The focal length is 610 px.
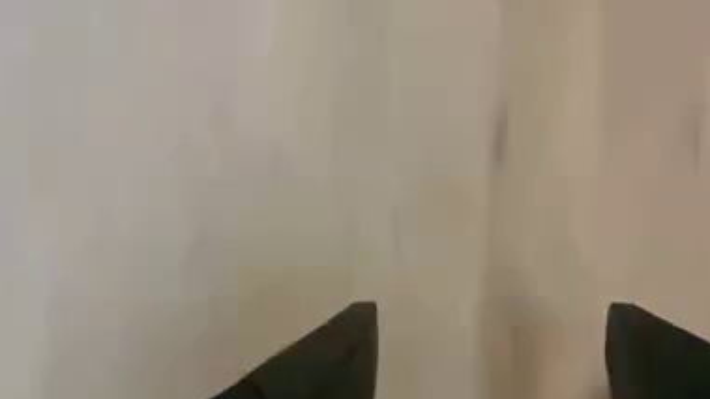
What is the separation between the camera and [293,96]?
21.4cm

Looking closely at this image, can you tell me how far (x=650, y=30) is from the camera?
244mm

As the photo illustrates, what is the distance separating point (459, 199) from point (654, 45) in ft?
0.365

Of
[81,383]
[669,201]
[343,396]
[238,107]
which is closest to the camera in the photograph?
[343,396]

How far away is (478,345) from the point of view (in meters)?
0.213

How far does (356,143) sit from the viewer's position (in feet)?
0.707

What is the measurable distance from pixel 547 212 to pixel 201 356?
13.3 centimetres

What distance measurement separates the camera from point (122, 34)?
0.206 metres

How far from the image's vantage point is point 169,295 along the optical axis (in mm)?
198

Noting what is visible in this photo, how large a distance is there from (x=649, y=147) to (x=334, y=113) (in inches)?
5.05

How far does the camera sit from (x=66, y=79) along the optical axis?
201mm

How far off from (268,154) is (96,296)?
2.73 inches

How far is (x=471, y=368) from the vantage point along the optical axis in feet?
0.692

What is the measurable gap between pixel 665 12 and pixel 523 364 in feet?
0.526

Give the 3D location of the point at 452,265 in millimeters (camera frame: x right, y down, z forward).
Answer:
(35, 24, 215)

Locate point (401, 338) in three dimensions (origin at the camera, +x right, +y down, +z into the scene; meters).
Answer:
(0.017, 0.048, 0.209)

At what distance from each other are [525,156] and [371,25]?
0.245 ft

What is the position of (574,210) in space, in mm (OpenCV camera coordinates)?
(85, 4, 227)

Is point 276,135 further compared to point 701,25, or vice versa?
point 701,25

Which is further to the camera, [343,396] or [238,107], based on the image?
[238,107]

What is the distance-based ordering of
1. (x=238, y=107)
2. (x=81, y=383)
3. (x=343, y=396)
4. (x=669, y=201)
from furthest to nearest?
1. (x=669, y=201)
2. (x=238, y=107)
3. (x=81, y=383)
4. (x=343, y=396)

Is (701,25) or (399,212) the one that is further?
(701,25)

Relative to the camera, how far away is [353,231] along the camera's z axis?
0.692 feet
